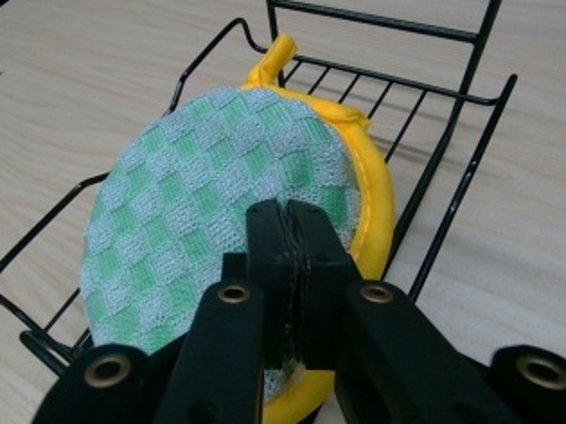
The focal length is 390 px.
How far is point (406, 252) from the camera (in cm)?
18.5
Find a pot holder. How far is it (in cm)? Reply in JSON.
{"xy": [259, 142], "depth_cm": 12.9}
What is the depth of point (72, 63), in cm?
34.1
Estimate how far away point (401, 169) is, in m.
0.211
